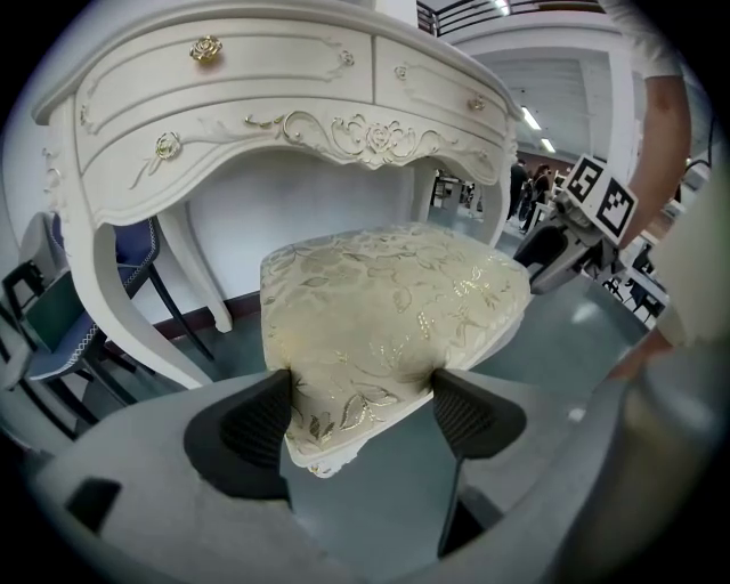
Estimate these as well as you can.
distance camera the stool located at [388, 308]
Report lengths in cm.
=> That's 10.5 centimetres.
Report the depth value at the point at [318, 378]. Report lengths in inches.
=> It's about 3.3 inches away.
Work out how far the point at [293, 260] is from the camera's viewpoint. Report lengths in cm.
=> Roughly 14.0 centimetres.
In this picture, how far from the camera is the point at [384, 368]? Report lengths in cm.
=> Approximately 8.4 centimetres.
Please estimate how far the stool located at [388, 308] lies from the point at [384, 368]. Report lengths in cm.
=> It's about 3.6 centimetres.
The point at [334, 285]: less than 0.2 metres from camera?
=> Yes
